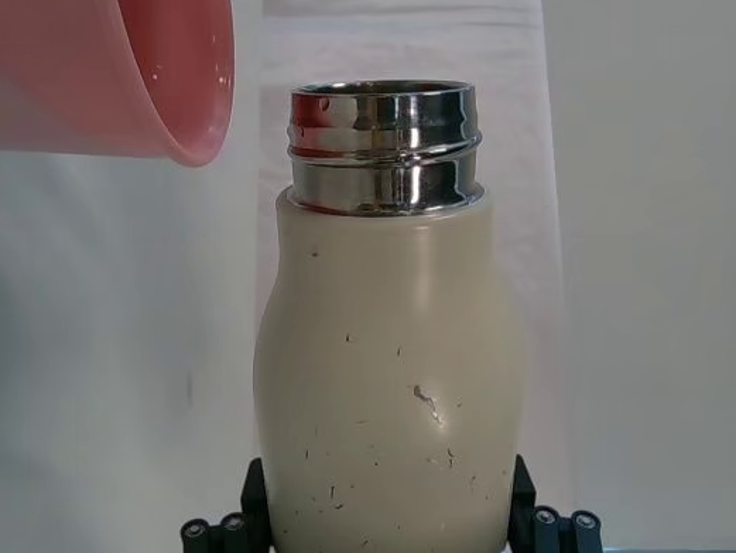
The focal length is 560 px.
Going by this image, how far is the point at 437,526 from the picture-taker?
0.448ft

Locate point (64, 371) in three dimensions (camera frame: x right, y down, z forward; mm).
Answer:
(-113, 35, 204)

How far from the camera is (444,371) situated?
0.412 ft

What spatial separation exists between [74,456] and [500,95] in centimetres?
54.3

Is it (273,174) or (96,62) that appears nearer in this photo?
(96,62)

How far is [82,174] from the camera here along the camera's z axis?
222 millimetres

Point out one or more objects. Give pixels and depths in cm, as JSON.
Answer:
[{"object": "thermos", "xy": [389, 398], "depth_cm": 12.5}, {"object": "cup lid", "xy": [79, 51], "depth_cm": 8.3}]

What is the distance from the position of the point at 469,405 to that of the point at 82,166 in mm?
181

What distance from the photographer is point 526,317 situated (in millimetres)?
561

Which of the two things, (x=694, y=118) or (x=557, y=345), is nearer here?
(x=557, y=345)

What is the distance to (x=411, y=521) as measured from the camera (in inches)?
5.31

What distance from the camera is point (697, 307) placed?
2.174ft

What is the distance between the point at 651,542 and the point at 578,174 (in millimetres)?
466

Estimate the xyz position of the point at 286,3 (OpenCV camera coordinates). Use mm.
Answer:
(-92, -308, 633)

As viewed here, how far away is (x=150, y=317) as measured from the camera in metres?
0.282

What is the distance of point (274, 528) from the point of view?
0.150 meters

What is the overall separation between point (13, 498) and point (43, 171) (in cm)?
11.0

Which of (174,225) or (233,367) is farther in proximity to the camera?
(233,367)
